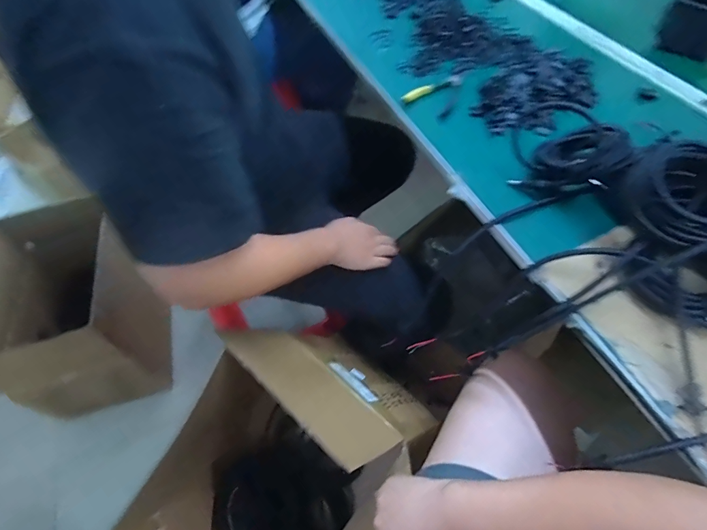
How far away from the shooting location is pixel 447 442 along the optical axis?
20.65 inches

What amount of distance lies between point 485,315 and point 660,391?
682mm

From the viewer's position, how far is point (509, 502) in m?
0.360

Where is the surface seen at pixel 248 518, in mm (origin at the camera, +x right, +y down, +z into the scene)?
(-219, 531, 829)

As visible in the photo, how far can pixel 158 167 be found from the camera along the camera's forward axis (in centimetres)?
38.5

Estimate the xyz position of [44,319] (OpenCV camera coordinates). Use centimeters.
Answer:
(-88.5, 15.5, 113.5)

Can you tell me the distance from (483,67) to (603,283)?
43.9 cm

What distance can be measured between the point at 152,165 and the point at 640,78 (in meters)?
0.727

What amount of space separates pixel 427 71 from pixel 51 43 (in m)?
0.572

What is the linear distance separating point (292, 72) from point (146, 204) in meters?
1.063

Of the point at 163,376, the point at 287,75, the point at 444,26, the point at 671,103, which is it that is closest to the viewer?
the point at 671,103

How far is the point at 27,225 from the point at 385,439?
1187 mm

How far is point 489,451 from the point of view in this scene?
493 millimetres

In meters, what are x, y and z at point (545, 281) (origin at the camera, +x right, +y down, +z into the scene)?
(0.217, 0.019, 0.447)

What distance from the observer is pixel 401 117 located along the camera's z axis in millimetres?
638

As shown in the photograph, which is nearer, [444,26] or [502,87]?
[502,87]

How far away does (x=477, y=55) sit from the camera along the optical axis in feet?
2.287

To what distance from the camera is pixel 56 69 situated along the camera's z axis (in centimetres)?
31.9

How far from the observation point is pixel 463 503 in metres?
0.381

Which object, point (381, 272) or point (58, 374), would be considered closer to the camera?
point (381, 272)

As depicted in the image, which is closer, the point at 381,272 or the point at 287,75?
the point at 381,272

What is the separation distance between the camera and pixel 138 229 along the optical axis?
0.390 m

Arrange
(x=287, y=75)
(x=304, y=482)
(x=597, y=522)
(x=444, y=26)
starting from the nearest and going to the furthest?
(x=597, y=522) < (x=444, y=26) < (x=304, y=482) < (x=287, y=75)
